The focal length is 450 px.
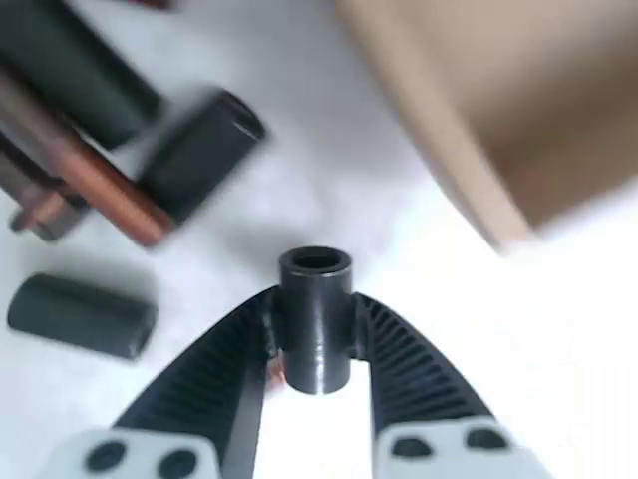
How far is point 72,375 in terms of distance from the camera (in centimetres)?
14.0

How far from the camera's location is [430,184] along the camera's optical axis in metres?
0.115

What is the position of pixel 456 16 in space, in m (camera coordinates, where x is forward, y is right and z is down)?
(0.100, 0.028, -0.049)

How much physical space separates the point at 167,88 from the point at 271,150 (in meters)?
0.028

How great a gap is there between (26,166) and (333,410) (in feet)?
0.362

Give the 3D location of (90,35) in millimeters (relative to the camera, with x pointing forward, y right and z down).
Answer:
(91, -48, -41)

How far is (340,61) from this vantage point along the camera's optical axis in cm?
10.3

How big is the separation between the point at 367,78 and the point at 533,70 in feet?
0.126

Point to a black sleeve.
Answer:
(316, 268)

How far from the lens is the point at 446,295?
0.129 metres

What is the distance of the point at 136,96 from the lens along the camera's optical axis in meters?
0.094

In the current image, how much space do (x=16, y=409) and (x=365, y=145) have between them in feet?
0.461

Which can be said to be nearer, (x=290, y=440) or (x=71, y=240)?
(x=71, y=240)

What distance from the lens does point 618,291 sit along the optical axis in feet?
0.422

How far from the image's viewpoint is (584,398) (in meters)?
0.145

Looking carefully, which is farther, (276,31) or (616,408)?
(616,408)

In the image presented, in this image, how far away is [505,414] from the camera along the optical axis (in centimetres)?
14.7

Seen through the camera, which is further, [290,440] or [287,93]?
[290,440]
